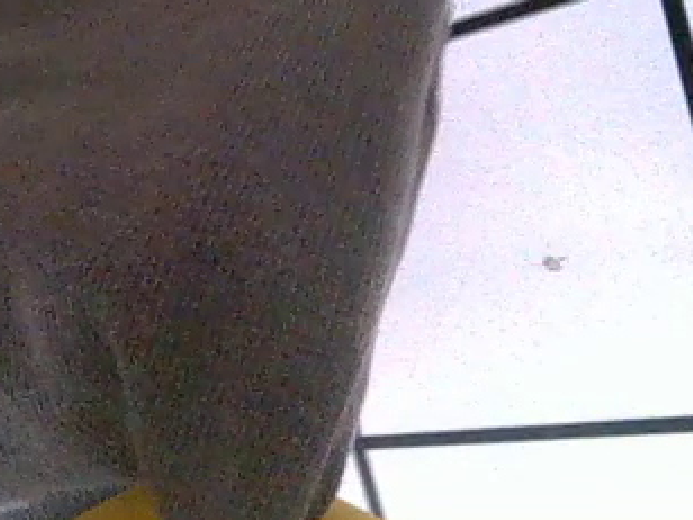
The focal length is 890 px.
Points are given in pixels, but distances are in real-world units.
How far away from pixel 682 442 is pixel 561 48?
0.305 feet

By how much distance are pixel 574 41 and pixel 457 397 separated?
9.2 centimetres

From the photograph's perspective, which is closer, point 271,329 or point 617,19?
point 271,329

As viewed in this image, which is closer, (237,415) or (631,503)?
(237,415)

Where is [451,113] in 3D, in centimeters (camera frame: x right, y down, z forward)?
(2.4, -3.5, 21.6)

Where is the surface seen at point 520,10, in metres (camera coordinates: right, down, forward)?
(0.038, -0.056, 0.204)

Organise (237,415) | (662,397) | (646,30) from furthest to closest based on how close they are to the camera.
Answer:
(662,397) → (646,30) → (237,415)

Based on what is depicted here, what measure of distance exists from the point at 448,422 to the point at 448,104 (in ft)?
0.268

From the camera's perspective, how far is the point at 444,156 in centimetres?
22.0

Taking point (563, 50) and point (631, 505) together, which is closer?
point (563, 50)

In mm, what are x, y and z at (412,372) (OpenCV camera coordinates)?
(16, 29, 239)

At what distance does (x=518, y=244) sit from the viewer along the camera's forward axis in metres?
0.219

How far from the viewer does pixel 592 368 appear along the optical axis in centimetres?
22.1

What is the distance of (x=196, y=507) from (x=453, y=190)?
0.492 ft

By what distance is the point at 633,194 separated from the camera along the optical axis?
8.13 inches

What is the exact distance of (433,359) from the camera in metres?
0.235

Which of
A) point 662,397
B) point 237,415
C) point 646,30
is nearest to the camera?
point 237,415

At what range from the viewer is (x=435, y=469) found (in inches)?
9.59

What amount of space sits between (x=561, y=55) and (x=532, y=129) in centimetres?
1.8

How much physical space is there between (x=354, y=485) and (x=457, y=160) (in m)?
0.097

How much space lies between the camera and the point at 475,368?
0.760 ft

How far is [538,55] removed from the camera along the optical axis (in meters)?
0.205

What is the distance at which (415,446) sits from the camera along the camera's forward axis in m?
0.244
